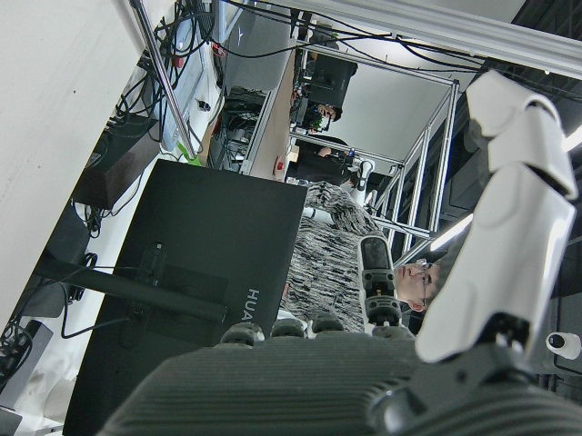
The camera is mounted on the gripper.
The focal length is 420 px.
How far is the monitor at column 181, row 272 from where the picture was taken?
Approximately 76.5 centimetres

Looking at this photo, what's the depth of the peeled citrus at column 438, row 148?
Not in the image

Would you say pixel column 213, row 202 sits under 200 centimetres away from the camera? (Y/N)
Y

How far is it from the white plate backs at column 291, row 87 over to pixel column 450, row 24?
No white plate backs in view

